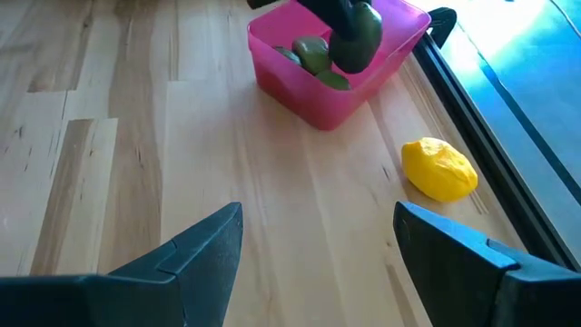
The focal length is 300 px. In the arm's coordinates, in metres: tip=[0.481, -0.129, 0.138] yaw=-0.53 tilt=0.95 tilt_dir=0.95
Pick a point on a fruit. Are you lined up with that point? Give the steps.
Fruit: pixel (359, 39)
Where the gripper would land if lowered vertically: (286, 290)
Gap right in the picture ~ 0.057 m
Gap up in the picture ~ 0.209 m
Picture right, in the arm's axes = (cos(yaw), sin(yaw)) = (cos(-0.53), sin(-0.53)) = (0.863, -0.506)
Picture up, in the arm's axes = (-sin(yaw), cos(yaw)) = (0.506, 0.863)
Move = gap right * picture right + gap up * picture up = 0.057 * (0.863, -0.506) + 0.209 * (0.506, 0.863) = (0.155, 0.152) m
New position = tip + move = (0.481, -0.129) + (0.155, 0.152) = (0.636, 0.023) m
Length of the move = sqrt(0.155**2 + 0.152**2) = 0.217 m
Lined up (within 0.02 m)? 0.217 >= 0.02, so no
